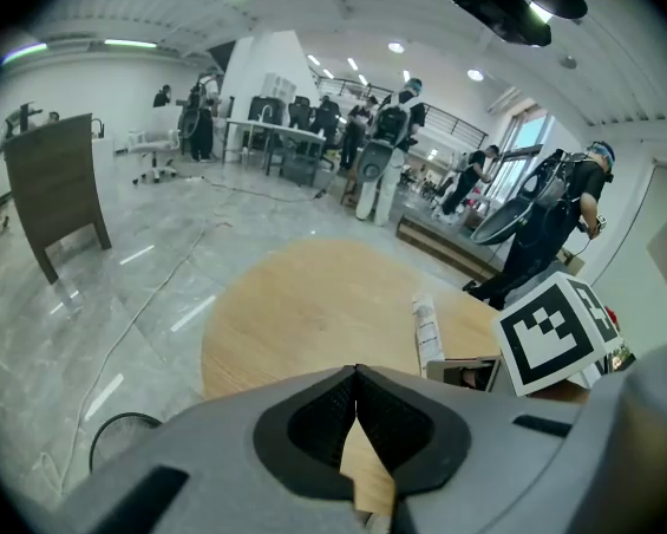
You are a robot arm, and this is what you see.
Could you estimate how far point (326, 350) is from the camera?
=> It's about 20.6 cm away.
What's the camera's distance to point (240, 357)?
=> Its depth is about 17.1 cm.
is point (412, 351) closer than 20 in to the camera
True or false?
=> True.
